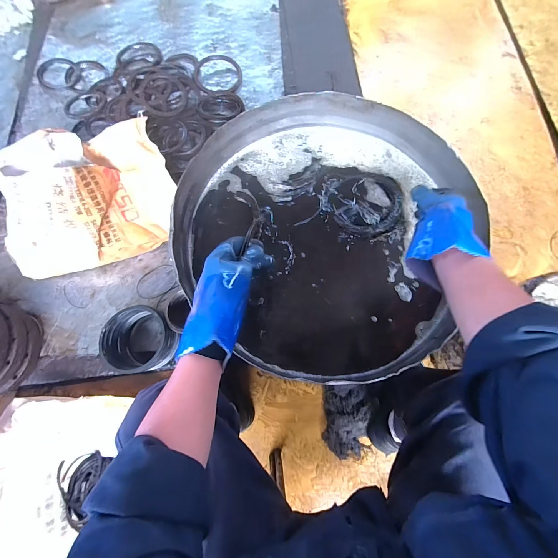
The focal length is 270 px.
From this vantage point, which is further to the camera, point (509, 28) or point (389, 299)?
point (509, 28)

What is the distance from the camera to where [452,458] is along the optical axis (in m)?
0.344

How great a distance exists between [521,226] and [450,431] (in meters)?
0.799

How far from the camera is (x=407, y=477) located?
384 mm

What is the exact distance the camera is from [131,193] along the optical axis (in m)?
0.745

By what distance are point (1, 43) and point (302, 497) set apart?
1764mm

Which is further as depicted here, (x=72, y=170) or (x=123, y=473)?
(x=72, y=170)

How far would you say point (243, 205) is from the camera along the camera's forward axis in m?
0.566

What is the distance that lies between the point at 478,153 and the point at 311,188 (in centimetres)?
71.5

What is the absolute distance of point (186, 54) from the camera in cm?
96.8

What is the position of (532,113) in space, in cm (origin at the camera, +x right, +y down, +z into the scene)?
(84.9, -55.2, 90.4)

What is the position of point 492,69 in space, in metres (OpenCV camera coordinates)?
(0.758, -0.745, 0.960)

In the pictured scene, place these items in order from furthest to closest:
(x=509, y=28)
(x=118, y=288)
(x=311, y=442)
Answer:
(x=509, y=28) > (x=118, y=288) > (x=311, y=442)

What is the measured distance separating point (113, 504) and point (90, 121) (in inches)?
41.25

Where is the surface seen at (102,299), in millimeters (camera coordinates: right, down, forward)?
(-513, 58, 784)

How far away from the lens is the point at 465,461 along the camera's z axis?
33.2cm

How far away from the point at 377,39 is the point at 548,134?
0.684 m

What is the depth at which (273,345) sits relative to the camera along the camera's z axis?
514mm

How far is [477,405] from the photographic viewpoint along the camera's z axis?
28.2cm

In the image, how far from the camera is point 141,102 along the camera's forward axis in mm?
847

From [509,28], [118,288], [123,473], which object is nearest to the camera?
[123,473]

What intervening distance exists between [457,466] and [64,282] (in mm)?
983

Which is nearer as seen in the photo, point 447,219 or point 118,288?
point 447,219
